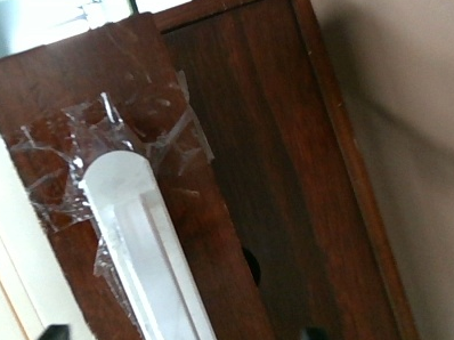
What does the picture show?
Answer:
A tilted view of dark reddish-brown wooden panels, with a long white bar attached to one by clear tape, beside a beige wall.
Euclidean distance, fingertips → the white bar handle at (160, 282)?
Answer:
approximately 0.019 m
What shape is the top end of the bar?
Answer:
Rounded
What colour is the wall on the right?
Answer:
Beige
